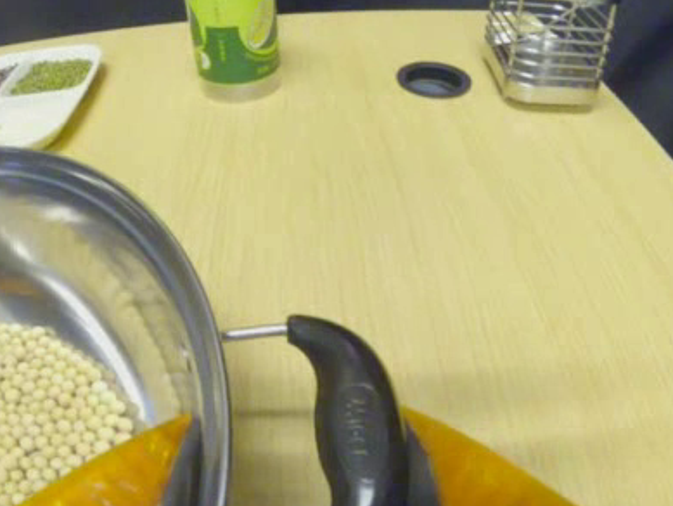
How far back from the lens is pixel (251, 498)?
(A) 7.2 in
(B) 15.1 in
(A) 7.2 in
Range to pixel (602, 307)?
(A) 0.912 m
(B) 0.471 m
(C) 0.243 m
(C) 0.243 m
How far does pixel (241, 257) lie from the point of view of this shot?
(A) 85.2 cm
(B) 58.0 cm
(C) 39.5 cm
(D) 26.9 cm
(D) 26.9 cm
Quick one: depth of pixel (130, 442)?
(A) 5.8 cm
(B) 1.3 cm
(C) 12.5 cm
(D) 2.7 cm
(C) 12.5 cm
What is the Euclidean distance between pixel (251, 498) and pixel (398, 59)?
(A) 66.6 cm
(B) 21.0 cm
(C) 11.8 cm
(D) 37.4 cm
(D) 37.4 cm
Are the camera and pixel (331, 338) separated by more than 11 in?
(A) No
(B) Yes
(A) No
